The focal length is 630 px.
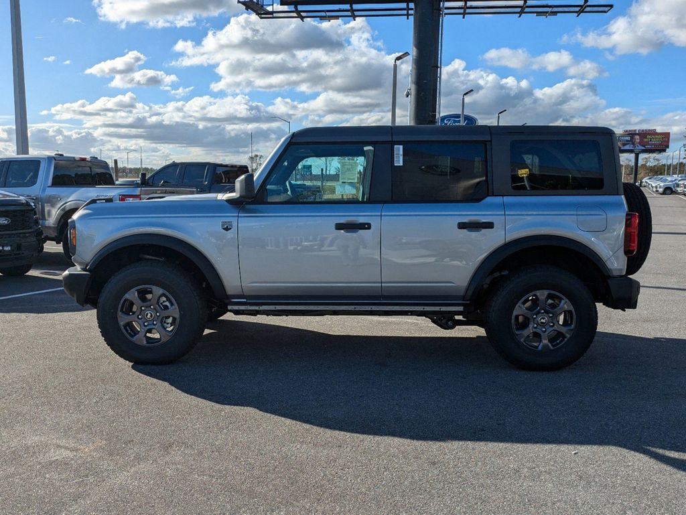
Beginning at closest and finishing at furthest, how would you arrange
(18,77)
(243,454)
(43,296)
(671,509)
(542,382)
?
(671,509)
(243,454)
(542,382)
(43,296)
(18,77)

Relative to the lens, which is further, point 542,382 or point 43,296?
point 43,296

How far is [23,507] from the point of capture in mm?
3086

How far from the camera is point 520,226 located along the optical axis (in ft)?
16.9

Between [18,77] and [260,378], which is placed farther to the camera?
[18,77]

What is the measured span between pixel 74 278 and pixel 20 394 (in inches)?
44.9

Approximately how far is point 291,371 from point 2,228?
21.8ft

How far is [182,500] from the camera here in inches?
124

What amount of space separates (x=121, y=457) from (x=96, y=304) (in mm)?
2299

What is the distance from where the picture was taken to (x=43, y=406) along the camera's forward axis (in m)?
4.42

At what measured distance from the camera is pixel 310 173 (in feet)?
17.6

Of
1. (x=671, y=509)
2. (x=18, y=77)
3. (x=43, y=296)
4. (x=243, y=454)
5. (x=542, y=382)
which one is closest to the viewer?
(x=671, y=509)

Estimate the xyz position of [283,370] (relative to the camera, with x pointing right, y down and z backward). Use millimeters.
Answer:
(-506, 961, -5352)

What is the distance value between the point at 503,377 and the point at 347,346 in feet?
5.24

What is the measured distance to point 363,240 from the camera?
5.20 metres

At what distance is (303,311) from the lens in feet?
17.7

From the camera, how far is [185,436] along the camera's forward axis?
393 cm

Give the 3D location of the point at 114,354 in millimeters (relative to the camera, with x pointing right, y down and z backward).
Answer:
(-2096, 890, -5742)

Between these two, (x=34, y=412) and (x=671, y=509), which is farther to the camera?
(x=34, y=412)

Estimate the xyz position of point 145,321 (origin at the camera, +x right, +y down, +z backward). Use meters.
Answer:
(-1.70, 0.55, -5.40)

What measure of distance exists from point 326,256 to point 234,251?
0.79 meters

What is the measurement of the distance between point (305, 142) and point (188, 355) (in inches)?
87.9

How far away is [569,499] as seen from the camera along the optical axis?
3.19m
